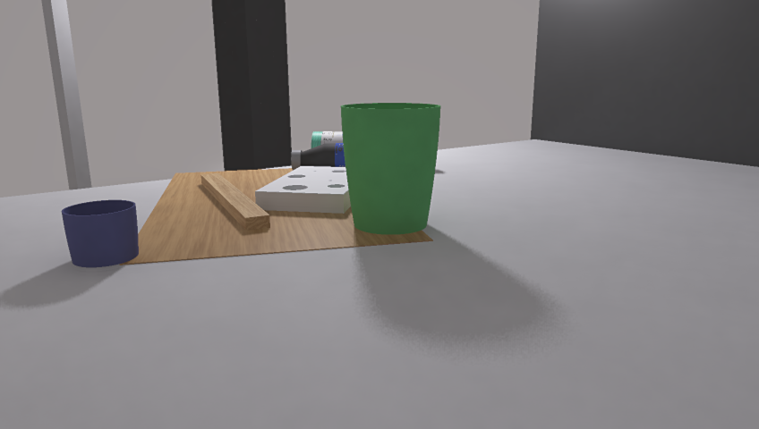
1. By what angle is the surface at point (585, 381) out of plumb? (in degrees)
about 90°
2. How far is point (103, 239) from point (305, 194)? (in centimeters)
about 22.4 centimeters
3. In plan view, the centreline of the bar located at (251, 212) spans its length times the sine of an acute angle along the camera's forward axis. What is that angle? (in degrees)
about 64°
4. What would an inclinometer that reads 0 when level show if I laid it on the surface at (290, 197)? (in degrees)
about 90°
